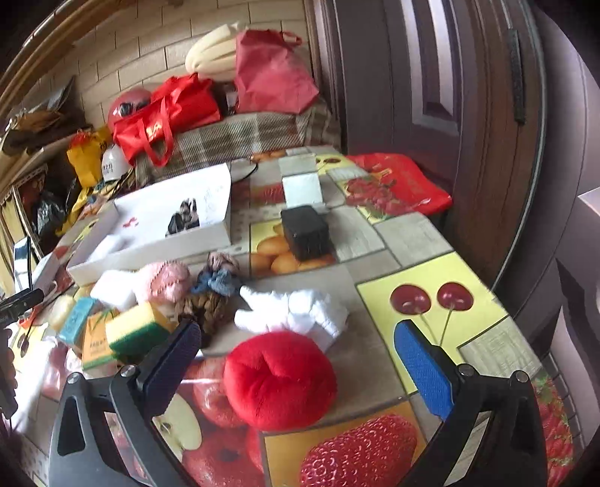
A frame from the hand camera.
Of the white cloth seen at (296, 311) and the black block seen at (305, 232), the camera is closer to the white cloth.
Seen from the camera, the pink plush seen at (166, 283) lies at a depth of 18 centimetres.
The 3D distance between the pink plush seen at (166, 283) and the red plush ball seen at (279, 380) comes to 13 centimetres.
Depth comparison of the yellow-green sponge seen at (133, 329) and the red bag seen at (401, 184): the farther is the red bag.
